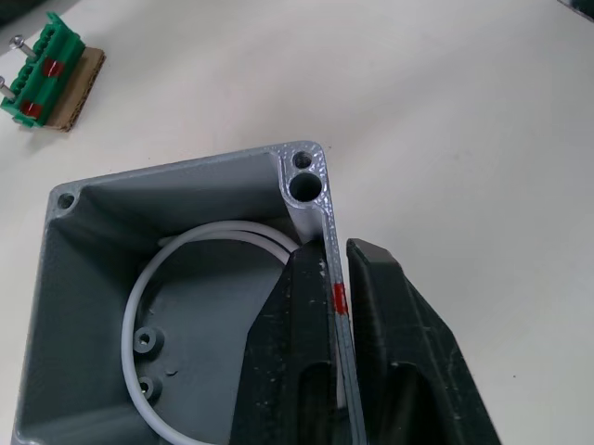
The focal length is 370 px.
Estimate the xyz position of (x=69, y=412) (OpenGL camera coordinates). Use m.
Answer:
(-0.053, -0.045, -0.085)

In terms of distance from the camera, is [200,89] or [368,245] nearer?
[368,245]

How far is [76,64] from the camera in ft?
0.556

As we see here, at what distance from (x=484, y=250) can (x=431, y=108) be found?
5.7 centimetres

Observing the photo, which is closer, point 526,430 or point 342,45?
point 526,430

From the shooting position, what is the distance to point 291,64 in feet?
0.505

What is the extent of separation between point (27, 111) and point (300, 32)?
121 millimetres

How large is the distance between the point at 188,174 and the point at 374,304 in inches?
2.06

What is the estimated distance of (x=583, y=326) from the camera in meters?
0.104

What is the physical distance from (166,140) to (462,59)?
12.2 cm

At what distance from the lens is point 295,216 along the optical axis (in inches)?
3.32

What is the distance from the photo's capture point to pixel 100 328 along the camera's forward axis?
9.9 centimetres

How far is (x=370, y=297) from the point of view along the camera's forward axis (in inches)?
2.74

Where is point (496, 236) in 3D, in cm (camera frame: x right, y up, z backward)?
(6.4, -0.5, -11.6)

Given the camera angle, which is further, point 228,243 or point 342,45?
point 342,45

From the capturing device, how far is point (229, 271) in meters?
0.115

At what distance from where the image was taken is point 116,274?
10.8cm

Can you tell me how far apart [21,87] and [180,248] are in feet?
0.357

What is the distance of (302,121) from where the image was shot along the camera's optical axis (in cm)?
14.3

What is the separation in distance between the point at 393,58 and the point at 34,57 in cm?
15.1

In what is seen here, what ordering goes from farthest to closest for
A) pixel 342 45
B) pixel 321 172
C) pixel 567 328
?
pixel 342 45
pixel 567 328
pixel 321 172

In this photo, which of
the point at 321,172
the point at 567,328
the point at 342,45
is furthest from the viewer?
the point at 342,45

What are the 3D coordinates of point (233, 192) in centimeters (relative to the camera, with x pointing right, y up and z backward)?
(-1.7, 0.8, -9.8)
